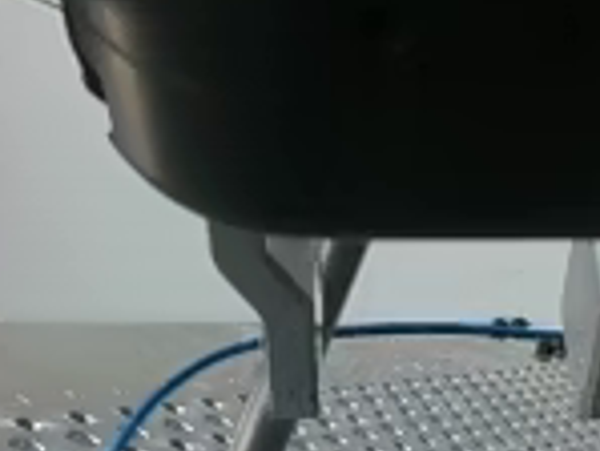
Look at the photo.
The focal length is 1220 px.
### Give me the depth of the point at (x=54, y=122). Give it in cm.
157.4 centimeters

### I'd like the distance from the camera to the point at (x=46, y=384). Give it in cm.
34.6 centimeters

### Compared to the point at (x=312, y=432), how much farther from the lens is the point at (x=372, y=396) in cm?
6.9 centimeters

### The point at (x=70, y=368) or the point at (x=537, y=432), farther from camera?
the point at (x=537, y=432)

### Tell me the distance from the viewpoint to the point at (x=46, y=50). Give it in cm.
158.5 centimeters

### Report the point-to-point distance between the point at (x=312, y=432) and the point at (x=46, y=50). Give it in cm.
127.1 centimeters

### How far are the point at (x=537, y=432) and the point at (x=54, y=122) from each other in cm?
117.0 centimeters

